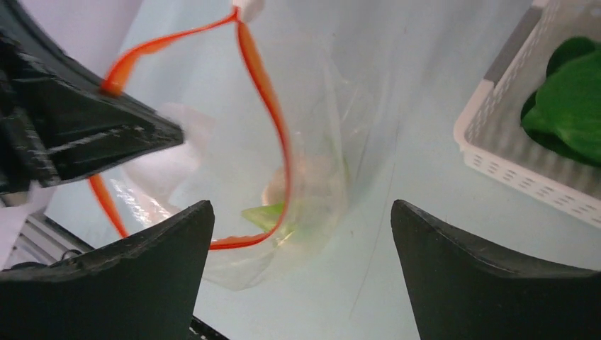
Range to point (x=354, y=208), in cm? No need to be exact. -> 37
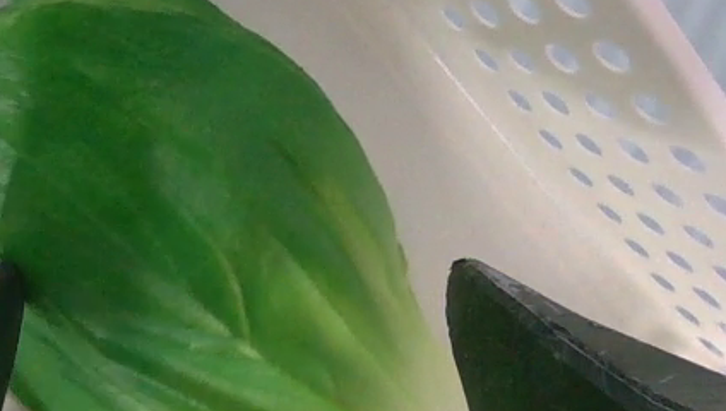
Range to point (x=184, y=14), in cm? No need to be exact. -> 14
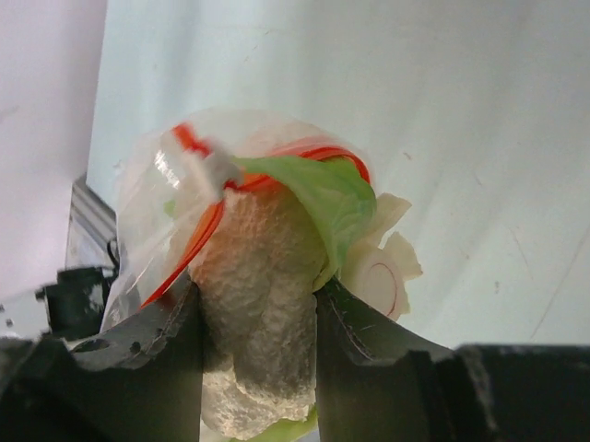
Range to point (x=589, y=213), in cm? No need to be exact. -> 24
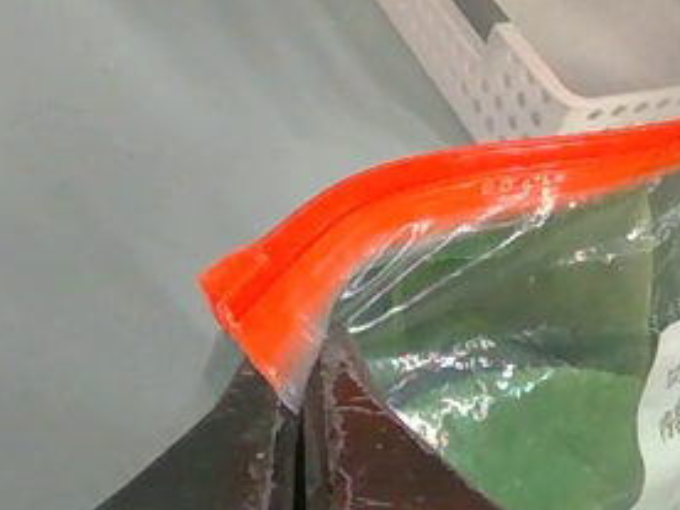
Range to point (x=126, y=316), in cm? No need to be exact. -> 46
